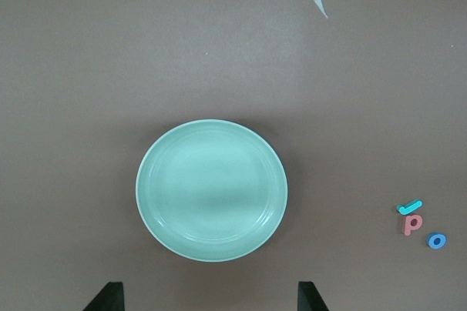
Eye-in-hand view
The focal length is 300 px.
Operator: What translation of the gripper, in its own frame, lands the fingertips on the green plate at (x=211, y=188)? In inches, please.
Robot: Left: 1 inch; up: 1 inch; forward: 10 inches.
Operator: What's the lateral misalignment of the pink letter relative to the jaws? In inches, please.
Robot: Right: 11 inches.
Operator: How much does the wrist need to advance for the fingertips to be even with the pink letter? In inches, please.
Robot: About 11 inches.
